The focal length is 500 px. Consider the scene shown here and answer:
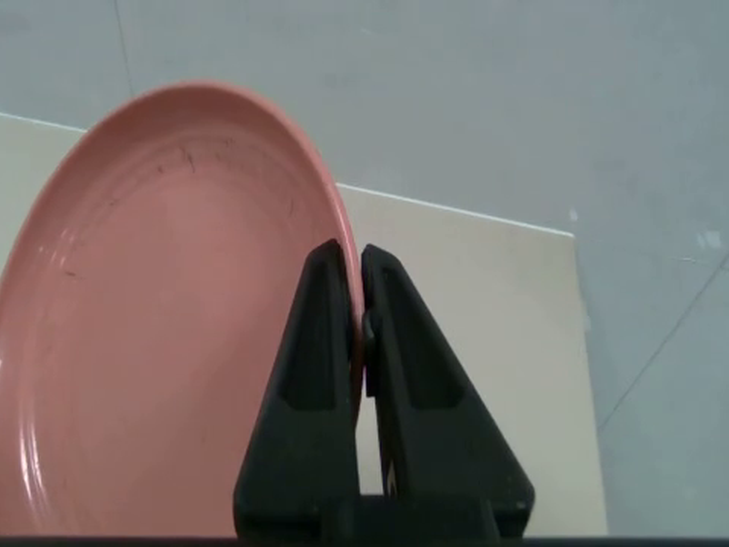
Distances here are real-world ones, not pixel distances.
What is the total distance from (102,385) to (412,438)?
140 millimetres

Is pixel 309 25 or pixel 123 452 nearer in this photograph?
pixel 123 452

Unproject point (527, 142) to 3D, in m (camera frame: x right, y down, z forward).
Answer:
(0.188, -0.153, 0.595)

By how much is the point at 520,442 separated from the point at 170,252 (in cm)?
33.5

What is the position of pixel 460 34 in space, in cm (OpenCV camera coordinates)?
(10.1, -25.6, 53.8)

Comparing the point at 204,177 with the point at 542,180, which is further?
the point at 542,180

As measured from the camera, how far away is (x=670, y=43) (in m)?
0.498

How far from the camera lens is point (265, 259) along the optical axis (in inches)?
5.71

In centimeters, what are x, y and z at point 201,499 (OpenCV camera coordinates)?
(-4.8, 6.6, 13.9)

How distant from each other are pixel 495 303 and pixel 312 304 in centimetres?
46.6

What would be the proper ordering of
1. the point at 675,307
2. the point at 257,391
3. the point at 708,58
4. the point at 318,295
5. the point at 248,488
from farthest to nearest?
1. the point at 675,307
2. the point at 708,58
3. the point at 257,391
4. the point at 318,295
5. the point at 248,488

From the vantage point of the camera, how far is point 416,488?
0.066m

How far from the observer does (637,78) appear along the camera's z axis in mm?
525

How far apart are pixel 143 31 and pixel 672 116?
2.085 ft

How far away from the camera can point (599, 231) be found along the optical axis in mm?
642

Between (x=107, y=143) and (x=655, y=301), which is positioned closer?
(x=107, y=143)

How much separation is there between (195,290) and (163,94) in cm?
6.3

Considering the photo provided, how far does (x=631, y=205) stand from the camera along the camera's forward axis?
0.610 m

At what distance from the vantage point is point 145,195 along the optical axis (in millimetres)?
170

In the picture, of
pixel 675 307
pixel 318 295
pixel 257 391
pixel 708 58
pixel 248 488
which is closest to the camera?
pixel 248 488

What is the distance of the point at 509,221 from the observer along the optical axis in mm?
665

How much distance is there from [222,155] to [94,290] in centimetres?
7.4

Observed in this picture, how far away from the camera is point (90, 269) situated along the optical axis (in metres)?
0.177
